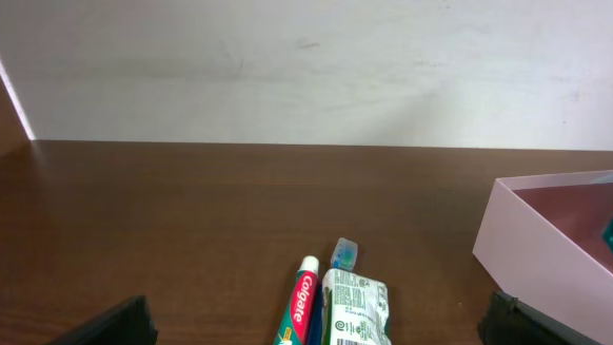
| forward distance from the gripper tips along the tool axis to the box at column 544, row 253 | 5.7 inches |
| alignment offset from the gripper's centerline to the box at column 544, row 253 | 6.8 inches to the right; 3.4 inches down |
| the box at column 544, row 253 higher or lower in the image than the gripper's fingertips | higher |
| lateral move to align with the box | 6.8 inches to the right |
